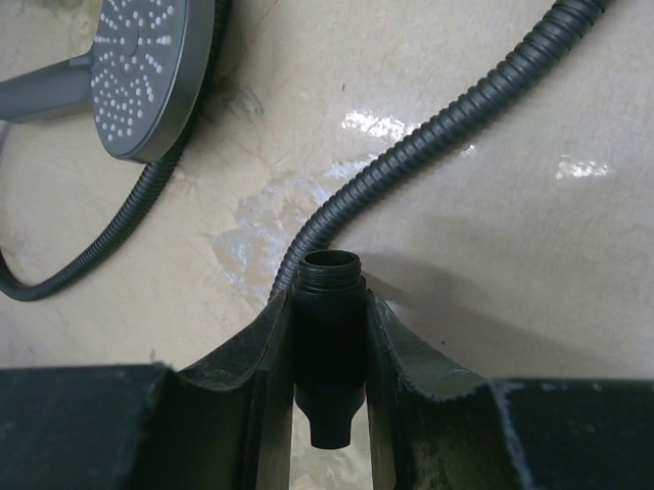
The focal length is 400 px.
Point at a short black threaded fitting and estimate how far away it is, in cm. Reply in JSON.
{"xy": [329, 338], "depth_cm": 12.3}
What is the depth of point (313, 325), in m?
0.123
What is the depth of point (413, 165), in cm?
15.5
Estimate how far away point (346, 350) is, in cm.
12.5
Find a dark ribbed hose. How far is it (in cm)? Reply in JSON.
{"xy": [450, 123], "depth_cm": 14.4}
